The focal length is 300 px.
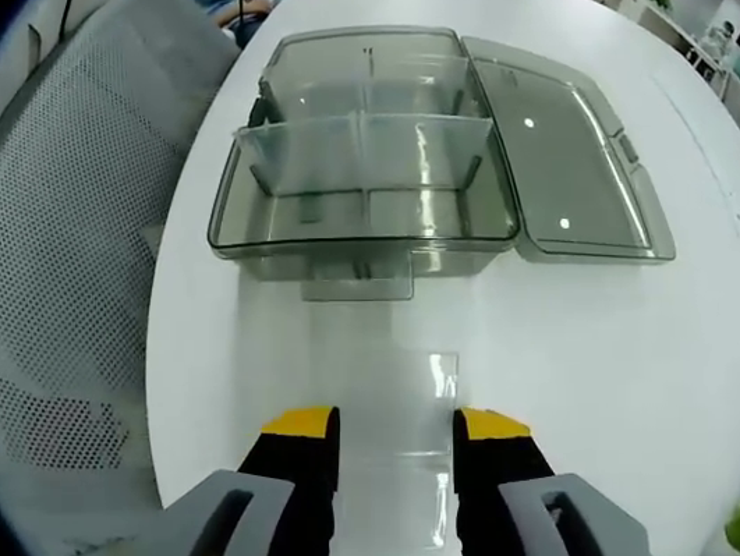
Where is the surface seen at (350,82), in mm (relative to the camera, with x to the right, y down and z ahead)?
(-17, -142, 182)

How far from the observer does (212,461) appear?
0.116 m

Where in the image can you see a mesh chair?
(62, 216)

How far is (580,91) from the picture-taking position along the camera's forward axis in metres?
0.145

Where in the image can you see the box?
(370, 187)

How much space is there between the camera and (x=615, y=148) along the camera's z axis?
0.426ft

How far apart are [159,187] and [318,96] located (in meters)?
0.144

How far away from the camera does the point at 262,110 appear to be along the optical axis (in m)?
0.130

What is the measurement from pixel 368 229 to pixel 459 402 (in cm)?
9.3

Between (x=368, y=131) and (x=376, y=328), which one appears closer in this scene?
(x=368, y=131)

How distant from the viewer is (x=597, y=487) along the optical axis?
0.094 metres

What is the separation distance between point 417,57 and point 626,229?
0.561ft

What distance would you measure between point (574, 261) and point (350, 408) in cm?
11.6

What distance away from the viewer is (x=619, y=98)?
0.592ft

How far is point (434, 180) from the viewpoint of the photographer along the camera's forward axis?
0.147 m

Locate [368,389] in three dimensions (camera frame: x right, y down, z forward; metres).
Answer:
(-0.001, 0.049, 0.125)

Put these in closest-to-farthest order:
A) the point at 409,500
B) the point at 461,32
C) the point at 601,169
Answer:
the point at 409,500 < the point at 601,169 < the point at 461,32

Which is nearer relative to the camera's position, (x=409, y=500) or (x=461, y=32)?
(x=409, y=500)

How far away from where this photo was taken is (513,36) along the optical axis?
210 millimetres
